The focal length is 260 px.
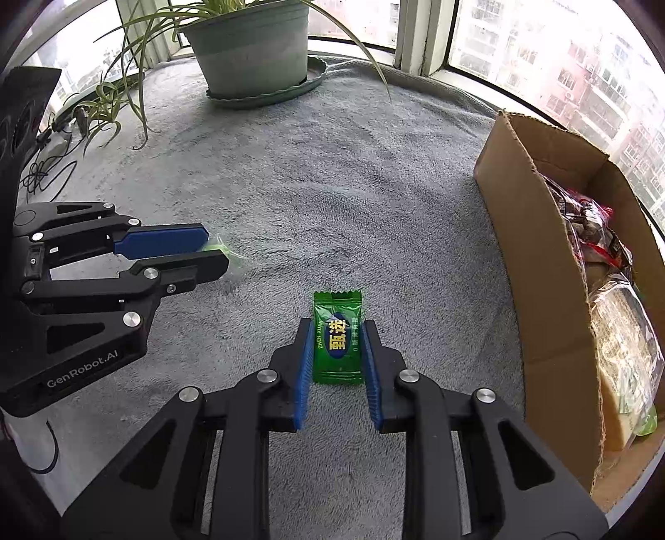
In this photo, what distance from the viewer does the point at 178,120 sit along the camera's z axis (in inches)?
9.20

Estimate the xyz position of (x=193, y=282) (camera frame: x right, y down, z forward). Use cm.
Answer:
(-6.7, 1.0, 10.9)

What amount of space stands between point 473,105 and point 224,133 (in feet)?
0.897

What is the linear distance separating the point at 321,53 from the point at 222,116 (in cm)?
19.1

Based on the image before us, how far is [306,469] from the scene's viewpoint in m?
0.093

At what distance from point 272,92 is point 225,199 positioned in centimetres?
14.6

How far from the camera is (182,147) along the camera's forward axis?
20.5 centimetres

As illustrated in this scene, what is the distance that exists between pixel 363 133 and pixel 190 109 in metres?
0.227

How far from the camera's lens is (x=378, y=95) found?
0.232m

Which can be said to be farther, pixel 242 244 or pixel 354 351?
pixel 242 244

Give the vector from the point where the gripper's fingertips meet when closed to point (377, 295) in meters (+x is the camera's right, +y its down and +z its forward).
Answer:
(0.022, -0.019, 0.004)

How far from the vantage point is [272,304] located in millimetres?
133

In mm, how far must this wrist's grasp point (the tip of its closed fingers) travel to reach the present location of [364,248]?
50

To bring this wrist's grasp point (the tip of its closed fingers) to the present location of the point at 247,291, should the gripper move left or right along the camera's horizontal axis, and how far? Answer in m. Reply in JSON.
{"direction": "left", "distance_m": 0.049}

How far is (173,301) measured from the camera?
134 millimetres

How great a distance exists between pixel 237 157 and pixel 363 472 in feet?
0.757

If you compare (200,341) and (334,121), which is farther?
(334,121)

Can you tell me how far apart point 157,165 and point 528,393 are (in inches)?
13.51

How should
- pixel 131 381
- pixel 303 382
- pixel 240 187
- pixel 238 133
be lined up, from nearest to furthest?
pixel 303 382
pixel 131 381
pixel 240 187
pixel 238 133

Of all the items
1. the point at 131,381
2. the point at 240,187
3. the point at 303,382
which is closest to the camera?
the point at 303,382

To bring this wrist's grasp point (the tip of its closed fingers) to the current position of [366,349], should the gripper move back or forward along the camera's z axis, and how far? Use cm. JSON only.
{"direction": "back", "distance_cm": 3.5}

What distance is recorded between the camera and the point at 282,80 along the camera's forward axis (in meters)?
0.217

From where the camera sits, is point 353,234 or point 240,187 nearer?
point 353,234

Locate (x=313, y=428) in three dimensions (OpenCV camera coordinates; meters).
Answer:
(-0.010, 0.079, 0.103)

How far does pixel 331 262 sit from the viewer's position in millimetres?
143

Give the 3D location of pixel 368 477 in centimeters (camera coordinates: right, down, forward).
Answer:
(1.7, 10.4, 9.0)

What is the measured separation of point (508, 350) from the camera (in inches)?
4.51
